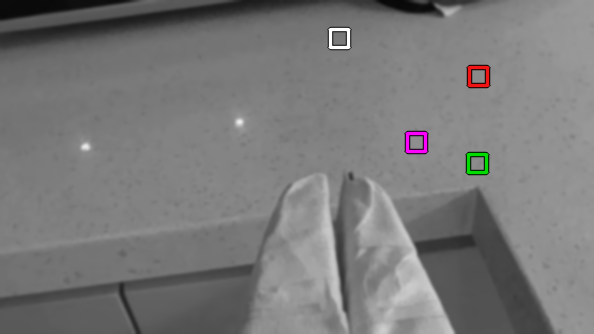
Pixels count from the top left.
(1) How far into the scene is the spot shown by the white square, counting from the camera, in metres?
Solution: About 0.482 m from the camera.
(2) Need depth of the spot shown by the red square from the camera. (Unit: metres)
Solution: Roughly 0.424 m.
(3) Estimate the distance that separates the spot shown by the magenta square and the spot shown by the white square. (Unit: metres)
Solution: Roughly 0.142 m in a straight line.
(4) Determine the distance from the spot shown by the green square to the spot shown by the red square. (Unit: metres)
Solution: Just about 0.093 m.
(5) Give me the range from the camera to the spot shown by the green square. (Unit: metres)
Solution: Close to 0.355 m.
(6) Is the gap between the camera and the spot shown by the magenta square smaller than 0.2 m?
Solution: Nope
